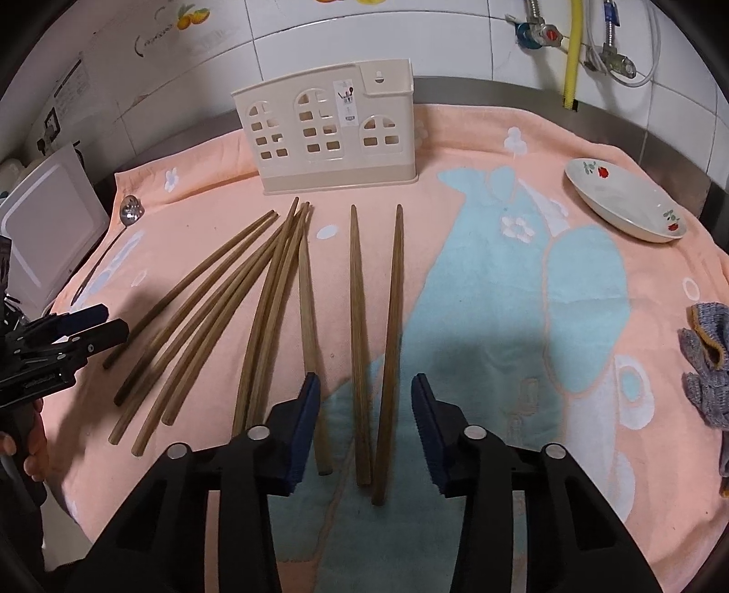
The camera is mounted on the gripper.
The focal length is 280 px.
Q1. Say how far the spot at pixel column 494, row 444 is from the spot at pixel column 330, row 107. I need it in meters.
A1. 0.290

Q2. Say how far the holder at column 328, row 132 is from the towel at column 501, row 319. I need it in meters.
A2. 0.238

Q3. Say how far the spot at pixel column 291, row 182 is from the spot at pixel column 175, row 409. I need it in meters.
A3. 0.265

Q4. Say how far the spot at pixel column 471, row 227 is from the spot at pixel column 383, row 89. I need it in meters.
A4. 0.190

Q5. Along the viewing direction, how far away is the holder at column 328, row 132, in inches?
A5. 9.6

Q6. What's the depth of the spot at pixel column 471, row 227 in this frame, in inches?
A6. 8.7

